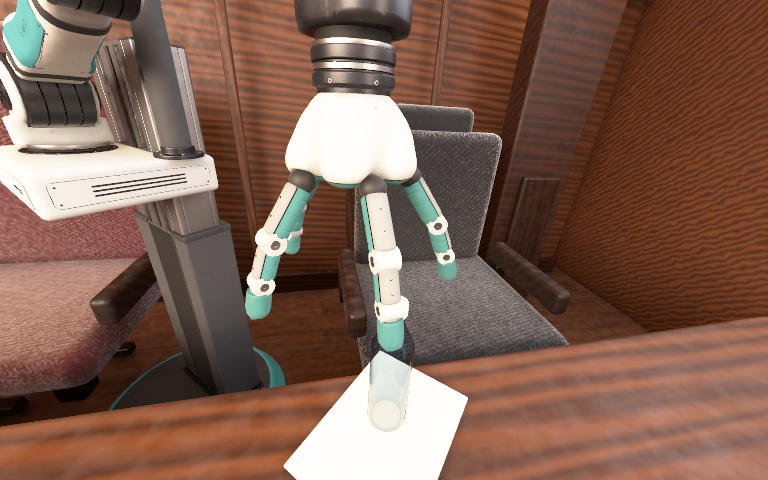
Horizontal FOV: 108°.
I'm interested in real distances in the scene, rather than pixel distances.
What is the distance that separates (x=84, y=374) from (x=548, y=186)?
7.034 feet

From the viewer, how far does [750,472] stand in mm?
405

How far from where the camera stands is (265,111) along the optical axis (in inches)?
63.61

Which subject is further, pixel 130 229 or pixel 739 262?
pixel 739 262

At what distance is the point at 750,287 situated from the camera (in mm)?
1405

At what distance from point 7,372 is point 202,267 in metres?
0.578

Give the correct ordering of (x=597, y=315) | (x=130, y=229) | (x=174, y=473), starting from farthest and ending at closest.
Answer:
(x=597, y=315)
(x=130, y=229)
(x=174, y=473)

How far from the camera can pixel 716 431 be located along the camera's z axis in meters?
0.457

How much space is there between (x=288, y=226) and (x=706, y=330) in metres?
1.007

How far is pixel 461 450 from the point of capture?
1.340 ft

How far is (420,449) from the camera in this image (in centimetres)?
40.1

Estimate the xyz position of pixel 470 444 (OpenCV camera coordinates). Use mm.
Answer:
(129, 304, 416)

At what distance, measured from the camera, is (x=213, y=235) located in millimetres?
744

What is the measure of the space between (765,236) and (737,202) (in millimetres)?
197

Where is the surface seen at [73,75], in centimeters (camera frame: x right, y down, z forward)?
(-55.0, -29.1, 49.7)

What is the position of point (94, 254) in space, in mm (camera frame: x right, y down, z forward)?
(-1232, 62, 1193)

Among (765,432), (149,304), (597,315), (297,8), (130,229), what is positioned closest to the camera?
(297,8)

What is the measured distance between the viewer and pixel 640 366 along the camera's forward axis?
1.868 ft

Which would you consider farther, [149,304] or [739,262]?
[739,262]

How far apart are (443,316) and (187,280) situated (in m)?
0.804

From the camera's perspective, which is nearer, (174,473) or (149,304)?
(174,473)

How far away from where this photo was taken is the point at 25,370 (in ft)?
2.443

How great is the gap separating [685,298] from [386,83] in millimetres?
2354
